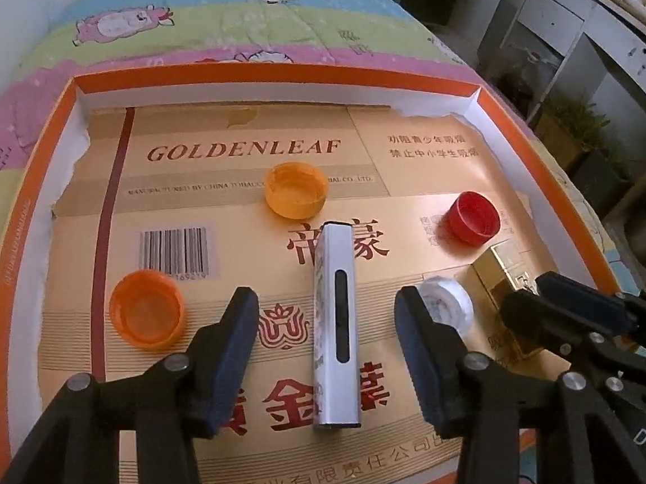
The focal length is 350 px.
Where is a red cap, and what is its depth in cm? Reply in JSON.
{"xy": [474, 218], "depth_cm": 18.5}
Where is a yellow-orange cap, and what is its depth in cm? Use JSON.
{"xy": [295, 188], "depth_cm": 16.9}
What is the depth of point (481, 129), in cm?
25.5
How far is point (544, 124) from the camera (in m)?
1.122
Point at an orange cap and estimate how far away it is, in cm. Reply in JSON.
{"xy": [146, 309], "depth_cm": 11.5}
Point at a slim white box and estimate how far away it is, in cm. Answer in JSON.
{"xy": [334, 322], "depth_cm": 11.4}
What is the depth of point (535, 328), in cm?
12.3
